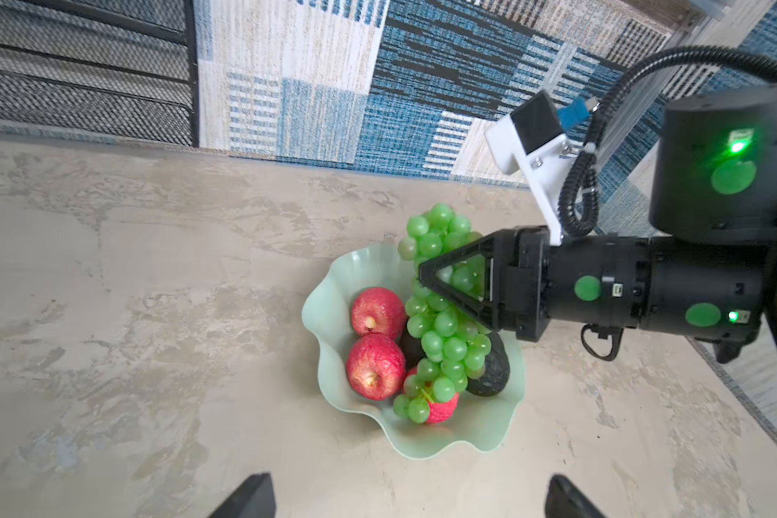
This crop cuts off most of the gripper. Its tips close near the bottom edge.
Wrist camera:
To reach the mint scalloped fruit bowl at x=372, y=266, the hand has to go left.
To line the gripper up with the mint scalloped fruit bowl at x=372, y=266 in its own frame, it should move 36 mm to the left and 59 mm down.
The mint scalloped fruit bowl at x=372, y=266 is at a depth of 391 mm.
